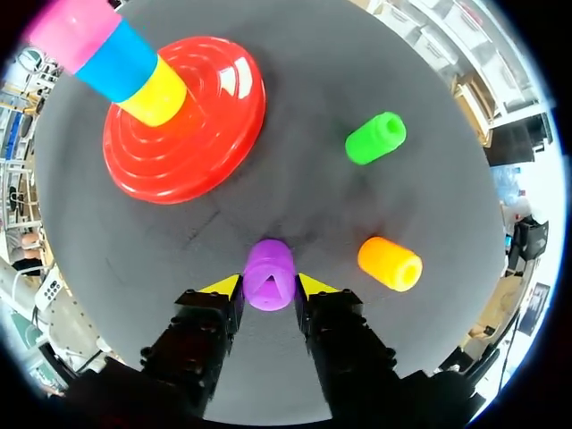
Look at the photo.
nearest pick (the purple cylinder at (x=268, y=272), the point at (x=199, y=272)): purple cylinder at (x=268, y=272)
d(the purple cylinder at (x=268, y=272), the point at (x=351, y=158)) (m): 0.113
depth reading for the point at (x=384, y=111) (m): 0.146
the point at (x=333, y=222) z-depth (m): 0.152
